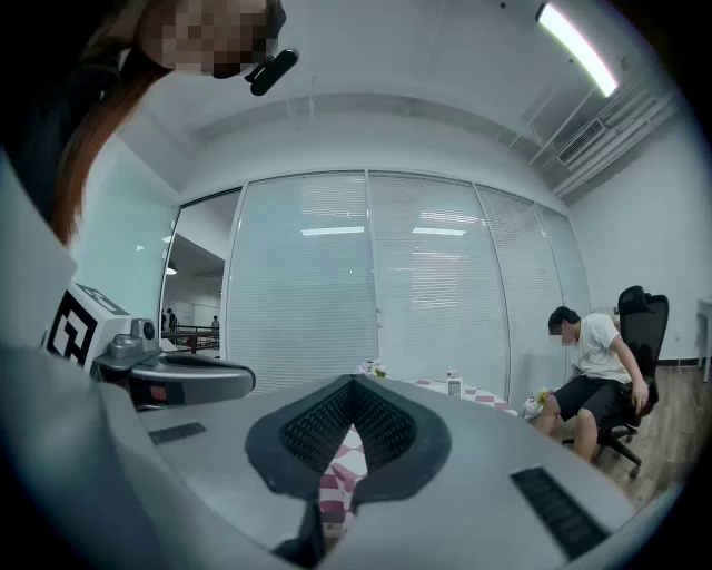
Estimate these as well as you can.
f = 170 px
Q1. Are the camera and point (x=214, y=315) separated by more than 1.4 meters?
A1. yep

Q2. What's the camera's distance to point (x=394, y=141) (metres)?
A2. approximately 1.376 meters

Q3. What's the length of the vector from point (x=348, y=349) to point (x=322, y=354) (metres)?
A3. approximately 0.169 meters

Q4. Taking depth into account, what's the distance between point (x=336, y=370) and point (x=214, y=315) (metres)?
A4. approximately 3.822 meters

Q5. Find the depth of point (x=322, y=354). Measure in metres.
A5. approximately 0.992 meters

Q6. What depth does the camera see point (x=309, y=273) at (metres)?
A6. approximately 1.085 meters

Q7. Taking 2.3 meters as the threshold, is point (x=336, y=370) beyond it from the camera?
A7. nope

